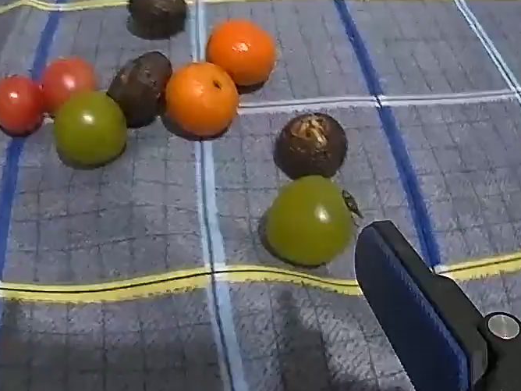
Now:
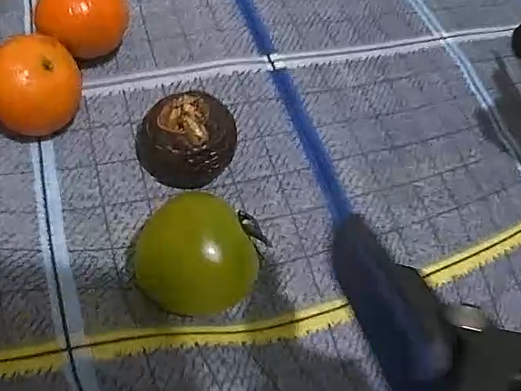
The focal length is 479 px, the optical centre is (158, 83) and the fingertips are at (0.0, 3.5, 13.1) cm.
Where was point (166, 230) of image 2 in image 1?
[290, 200]
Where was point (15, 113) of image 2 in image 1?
[191, 116]
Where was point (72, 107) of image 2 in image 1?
[230, 118]
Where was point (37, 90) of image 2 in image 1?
[208, 100]
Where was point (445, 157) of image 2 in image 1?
[507, 182]
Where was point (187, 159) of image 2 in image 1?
[310, 157]
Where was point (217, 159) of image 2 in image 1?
[331, 161]
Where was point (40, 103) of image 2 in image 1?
[210, 110]
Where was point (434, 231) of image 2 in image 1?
[490, 235]
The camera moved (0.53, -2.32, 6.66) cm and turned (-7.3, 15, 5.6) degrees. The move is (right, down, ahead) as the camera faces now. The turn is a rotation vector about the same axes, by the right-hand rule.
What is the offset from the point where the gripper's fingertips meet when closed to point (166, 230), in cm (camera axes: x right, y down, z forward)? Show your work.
Match in image 1: (290, 200)
Lens distortion: small
With the camera's turn undone = (290, 200) rotated by (7.3, -15, -5.6) degrees = (167, 127)
Parallax in y = 127 - 230 = -103 px
Pixels from centre = 127 - 83 = 44 px
Depth = (focal length · move down - pixels from centre · move ahead) / parallax = (479 · (-2.32) - 44 · 6.66) / (-103) = (-1111.28 - 293.04) / (-103) = -1404.32 / (-103) = 13.6 cm
Right of the camera = (x - centre x) · depth / focal length = (166 - 158) · 13.6 / 479 = 0.2 cm
Down from the camera = (y - centre y) · depth / focal length = (230 - 83) · 13.6 / 479 = 4.2 cm
Offset = (right, down, depth) - fingertips = (0.2, 4.2, 13.6) - (0.0, 3.5, 13.1) = (0.2, 0.7, 0.5) cm
Would closing now pinch that exact spot? yes
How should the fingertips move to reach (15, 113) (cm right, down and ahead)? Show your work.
Match in image 1: (191, 116)
Lens distortion: small
With the camera's turn undone = (191, 116) rotated by (7.3, -15, -5.6) degrees = (65, 57)
Parallax in y = 57 - 113 = -56 px
Pixels from centre = 57 - 83 = -26 px
Depth = (focal length · move down - pixels from centre · move ahead) / parallax = (479 · (-2.32) - (-26) · 6.66) / (-56) = (-1111.28 - (-173.16)) / (-56) = -938.12 / (-56) = 16.8 cm
Right of the camera = (x - centre x) · depth / focal length = (15 - 158) · 16.8 / 479 = -5.0 cm
Down from the camera = (y - centre y) · depth / focal length = (113 - 83) · 16.8 / 479 = 1.1 cm
Offset = (right, down, depth) - fingertips = (-5.0, 1.1, 16.8) - (0.0, 3.5, 13.1) = (-5.0, -2.4, 3.7) cm
Would closing now pinch that exact spot? no
